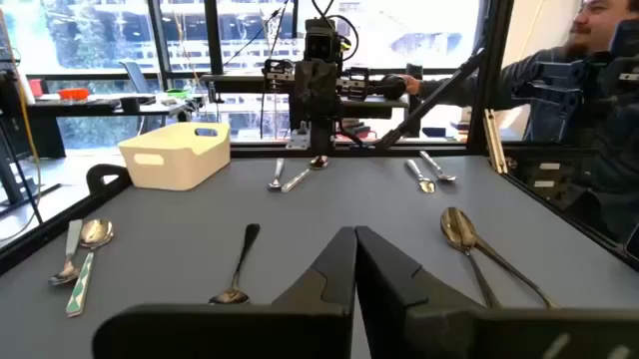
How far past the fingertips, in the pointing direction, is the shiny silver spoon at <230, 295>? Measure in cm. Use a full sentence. The gripper's remaining advance to be level with the shiny silver spoon at <230, 295> is 16.7 cm.
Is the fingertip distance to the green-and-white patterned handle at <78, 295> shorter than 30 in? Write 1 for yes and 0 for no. 1
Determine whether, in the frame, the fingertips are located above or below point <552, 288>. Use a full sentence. In the frame, the fingertips are above point <552, 288>.
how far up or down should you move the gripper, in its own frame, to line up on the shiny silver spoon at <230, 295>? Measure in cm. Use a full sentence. The up/down move of the end effector in its own frame that lines it up with the shiny silver spoon at <230, 295> is 16.0 cm down.
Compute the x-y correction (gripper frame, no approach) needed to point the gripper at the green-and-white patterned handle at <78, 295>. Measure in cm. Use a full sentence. In the gripper frame, pointing the fingers straight at the green-and-white patterned handle at <78, 295> calls for a shift of 25.7 cm left and 16.1 cm down.
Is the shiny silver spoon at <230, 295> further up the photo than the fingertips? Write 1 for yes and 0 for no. 0.
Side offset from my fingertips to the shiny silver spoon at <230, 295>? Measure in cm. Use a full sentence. Laterally, the shiny silver spoon at <230, 295> lies away from the gripper tips by 10.3 cm left.
